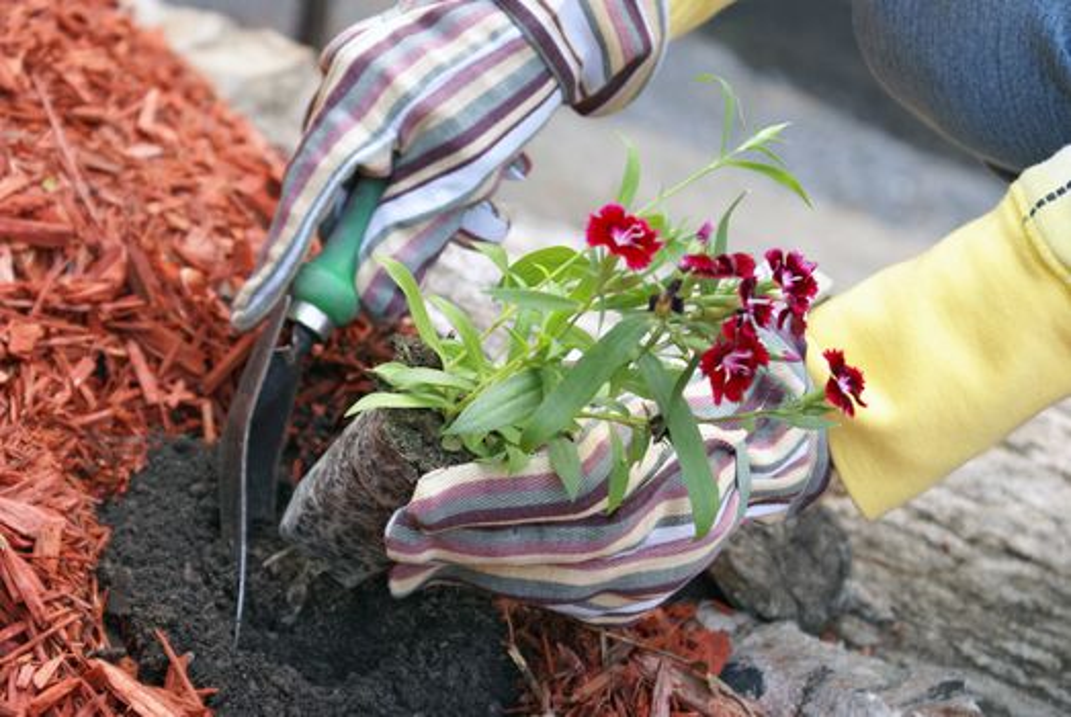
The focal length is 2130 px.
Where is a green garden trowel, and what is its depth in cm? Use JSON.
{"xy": [281, 380], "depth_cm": 100.5}
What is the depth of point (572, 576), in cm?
90.9
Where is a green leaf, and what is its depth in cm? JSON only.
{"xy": [684, 443], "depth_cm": 83.0}
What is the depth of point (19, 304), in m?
1.067
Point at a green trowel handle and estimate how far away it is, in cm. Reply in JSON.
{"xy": [340, 259], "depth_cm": 96.9}
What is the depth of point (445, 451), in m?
0.895
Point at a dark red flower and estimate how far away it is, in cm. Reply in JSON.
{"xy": [793, 287], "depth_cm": 80.2}
